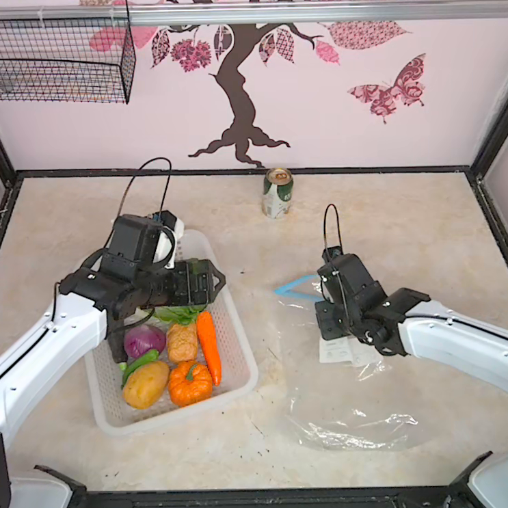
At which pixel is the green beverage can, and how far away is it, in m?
(277, 192), 1.067 m
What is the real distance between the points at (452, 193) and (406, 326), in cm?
70.2
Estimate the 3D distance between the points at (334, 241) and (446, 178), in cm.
36.0
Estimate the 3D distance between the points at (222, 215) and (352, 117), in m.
0.386
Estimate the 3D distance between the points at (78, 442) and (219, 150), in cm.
71.5
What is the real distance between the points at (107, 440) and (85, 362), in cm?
14.4
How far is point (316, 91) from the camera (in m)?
1.124
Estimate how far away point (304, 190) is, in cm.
121.1
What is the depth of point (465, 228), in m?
1.135
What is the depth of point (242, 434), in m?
0.849
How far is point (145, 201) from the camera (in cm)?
119.4
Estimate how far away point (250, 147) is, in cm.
123.2
